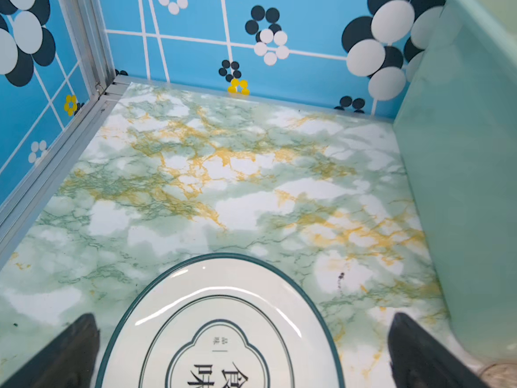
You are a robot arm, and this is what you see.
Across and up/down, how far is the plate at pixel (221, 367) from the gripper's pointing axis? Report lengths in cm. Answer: 1.4 centimeters to the left, then 15.8 centimeters down
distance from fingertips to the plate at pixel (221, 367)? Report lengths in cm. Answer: 17.8 centimeters
